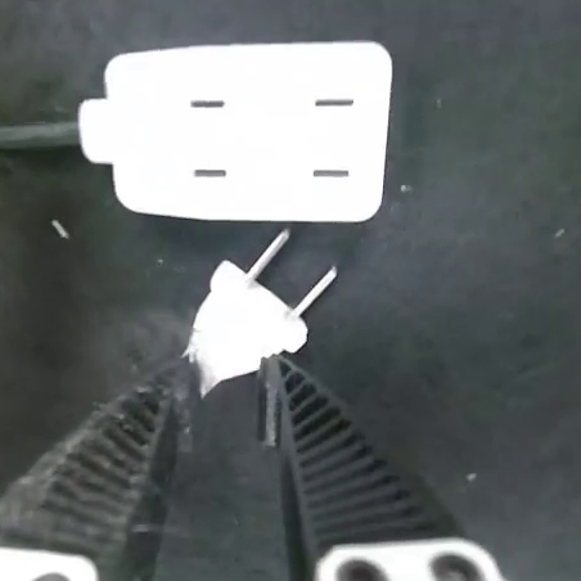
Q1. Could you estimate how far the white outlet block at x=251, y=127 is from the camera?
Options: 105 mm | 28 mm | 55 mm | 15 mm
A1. 105 mm

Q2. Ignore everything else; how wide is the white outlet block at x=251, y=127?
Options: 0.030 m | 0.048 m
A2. 0.030 m

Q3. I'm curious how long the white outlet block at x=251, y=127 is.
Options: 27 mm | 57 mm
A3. 57 mm

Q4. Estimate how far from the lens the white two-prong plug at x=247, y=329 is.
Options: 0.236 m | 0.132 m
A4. 0.132 m

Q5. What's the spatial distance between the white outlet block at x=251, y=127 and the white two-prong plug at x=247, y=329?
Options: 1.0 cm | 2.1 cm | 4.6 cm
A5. 4.6 cm

